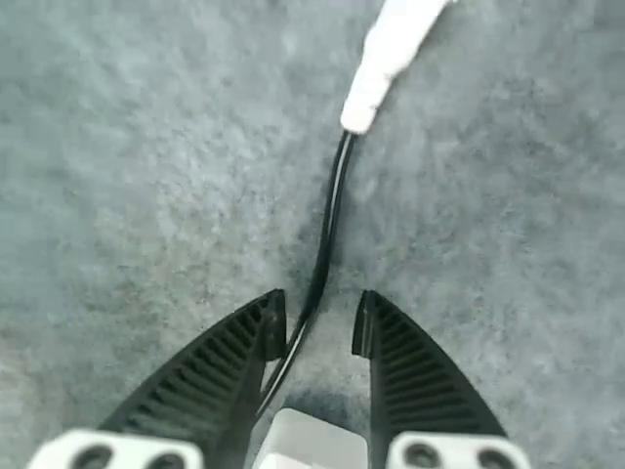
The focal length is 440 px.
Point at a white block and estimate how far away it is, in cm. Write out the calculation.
Pixel: (298, 442)
Endpoints: (266, 438), (363, 438)
Span in pixels = 363 − 266 = 97 px
Physical span ≈ 3.0 cm
Depth = focal length × physical span / span in pixels = 440 × 3.0 / 97 = 13.6 cm
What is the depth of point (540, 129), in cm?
11.0
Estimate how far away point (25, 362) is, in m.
0.146
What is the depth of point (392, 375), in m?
0.095
